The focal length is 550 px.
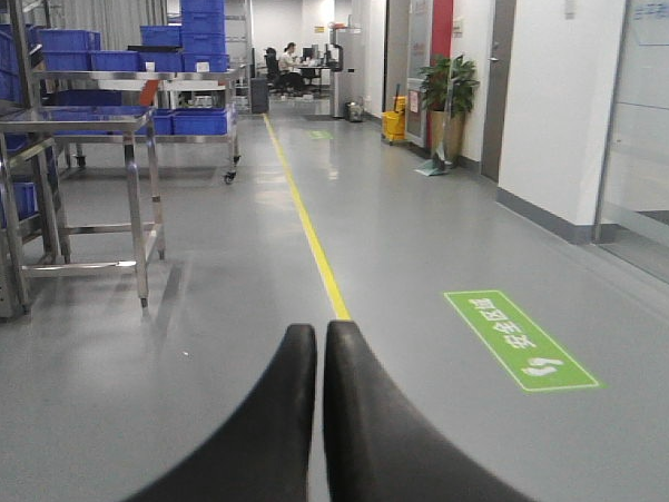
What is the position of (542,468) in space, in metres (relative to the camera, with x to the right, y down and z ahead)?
(0.537, 0.559, 1.474)

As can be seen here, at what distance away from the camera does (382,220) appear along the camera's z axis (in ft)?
11.543

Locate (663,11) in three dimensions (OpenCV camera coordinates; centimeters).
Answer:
(154.8, -112.7, 257.0)

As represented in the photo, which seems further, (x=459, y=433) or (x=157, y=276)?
(x=157, y=276)

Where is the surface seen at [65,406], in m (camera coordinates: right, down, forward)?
(-0.807, 0.466, 1.675)

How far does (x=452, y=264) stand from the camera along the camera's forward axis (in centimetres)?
283.6

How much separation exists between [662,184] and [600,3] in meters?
1.002

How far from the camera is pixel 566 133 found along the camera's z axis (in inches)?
124.49

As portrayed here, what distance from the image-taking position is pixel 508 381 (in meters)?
1.852

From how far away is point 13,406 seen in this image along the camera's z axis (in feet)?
5.487

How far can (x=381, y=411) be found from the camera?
0.083m

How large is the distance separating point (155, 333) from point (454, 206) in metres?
2.419

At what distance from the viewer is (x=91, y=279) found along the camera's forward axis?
2571 millimetres

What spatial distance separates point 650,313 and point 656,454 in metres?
0.985

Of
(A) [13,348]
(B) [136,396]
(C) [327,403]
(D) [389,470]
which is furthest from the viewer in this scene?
(A) [13,348]

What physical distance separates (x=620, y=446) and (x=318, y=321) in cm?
109.7

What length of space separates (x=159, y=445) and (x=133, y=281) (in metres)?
1.205

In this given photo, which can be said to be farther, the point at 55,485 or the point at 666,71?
the point at 666,71

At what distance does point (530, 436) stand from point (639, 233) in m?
1.678

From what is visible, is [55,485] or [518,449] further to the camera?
[518,449]

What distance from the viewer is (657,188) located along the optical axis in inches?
105.59

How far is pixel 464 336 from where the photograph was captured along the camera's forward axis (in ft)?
6.954

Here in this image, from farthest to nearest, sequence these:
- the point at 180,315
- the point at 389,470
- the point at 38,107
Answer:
the point at 38,107
the point at 180,315
the point at 389,470
